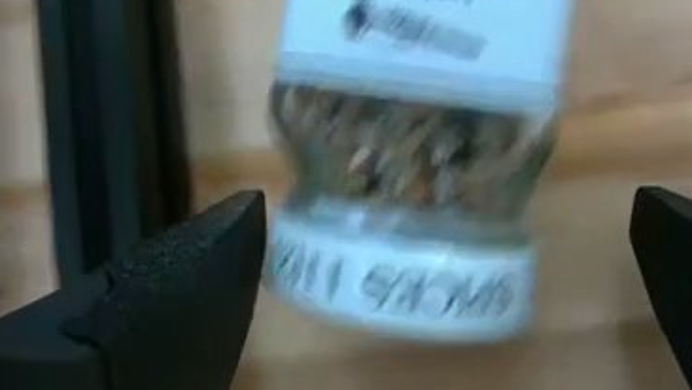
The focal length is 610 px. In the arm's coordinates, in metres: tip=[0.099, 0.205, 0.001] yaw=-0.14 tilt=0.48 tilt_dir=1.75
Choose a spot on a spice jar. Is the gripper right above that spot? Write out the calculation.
Spice jar: pixel (428, 44)
Where the gripper would land: (451, 212)
Error right in the picture ≈ 0.000 m
Error up in the picture ≈ 0.024 m
Picture right, in the arm's axes = (cos(yaw), sin(yaw)) = (cos(-0.14), sin(-0.14)) = (0.990, -0.140)
Picture up, in the arm's axes = (-sin(yaw), cos(yaw)) = (0.140, 0.990)
Move = error right × picture right + error up × picture up = 0.000 × (0.990, -0.140) + 0.024 × (0.140, 0.990) = (0.003, 0.024) m
Target = tip + move = (0.099, 0.205) + (0.003, 0.024) = (0.102, 0.229) m
Distance to move = √(0.003² + 0.024²) = 0.024 m
Lined up (within 0.02 m)? 0.024 ≥ 0.02, so no
